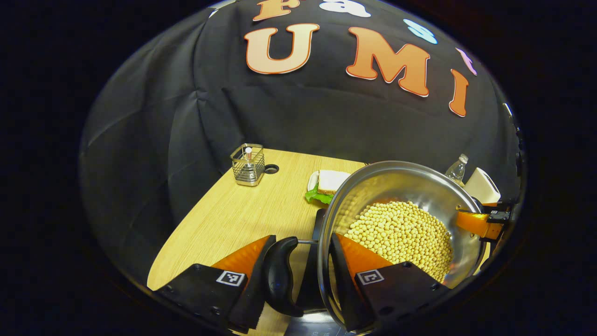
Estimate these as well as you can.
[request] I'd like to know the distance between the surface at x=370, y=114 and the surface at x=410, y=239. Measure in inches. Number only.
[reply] 18.5
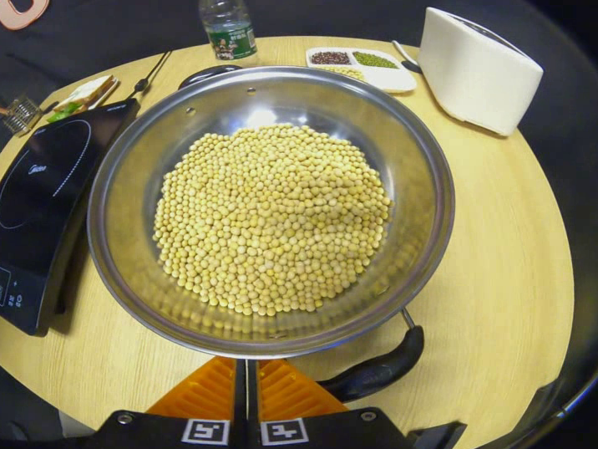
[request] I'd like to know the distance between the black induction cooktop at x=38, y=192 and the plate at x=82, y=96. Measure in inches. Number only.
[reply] 10.4
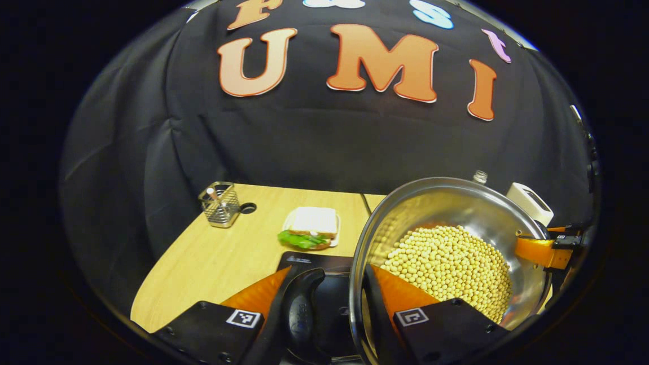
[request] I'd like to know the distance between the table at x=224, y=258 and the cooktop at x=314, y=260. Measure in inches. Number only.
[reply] 8.0
